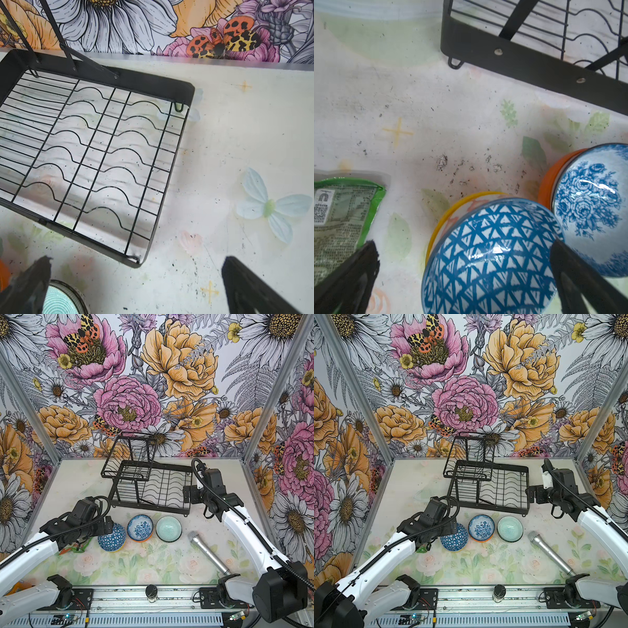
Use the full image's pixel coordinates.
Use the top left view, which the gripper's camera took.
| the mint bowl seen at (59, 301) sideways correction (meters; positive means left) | 0.088 |
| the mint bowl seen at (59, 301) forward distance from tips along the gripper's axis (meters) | 0.055 |
